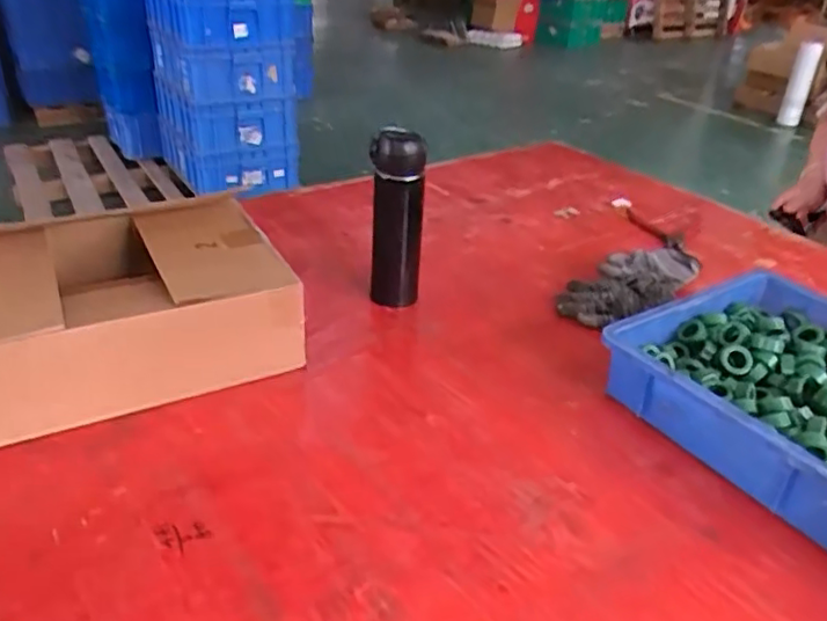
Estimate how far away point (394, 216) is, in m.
0.829
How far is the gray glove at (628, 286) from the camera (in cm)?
94.4
